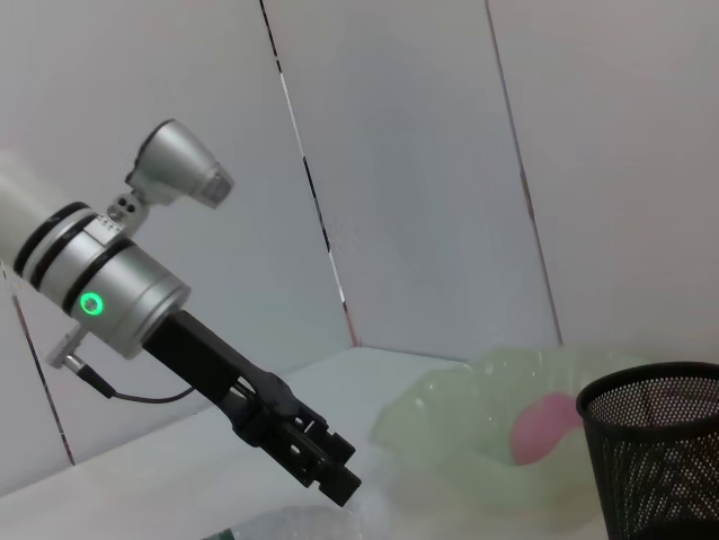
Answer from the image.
From the camera's point of view, which is nearer: the surface at [20, 49] or the surface at [234, 510]? surface at [234, 510]
Depth reading at the surface at [399, 390] in mm? Roughly is fine. Leave out the unit. 765
Please tell me the depth of the surface at [543, 271] as seen from the camera. In mm, please. Roughly is fine. Leave out the unit. 653
What's the length of the vector from the surface at [234, 510] to the surface at [20, 49] in mm? Roughly is fine. Leave out the unit. 567
Along the viewing direction, how far away is the surface at [97, 466] in mm? Roughly is fine. Leave out the unit. 785
Please estimate how far the surface at [399, 390] lies from the surface at [543, 271]. In mm, please. Roughly is fine. Leave out the unit. 219
Out of the surface at [682, 433] and the surface at [361, 203], which one is the farther away? surface at [361, 203]
Tell me the distance between the surface at [682, 433] and the surface at [361, 203]. In mm, please. Roughly is fine. Leave out the unit. 610
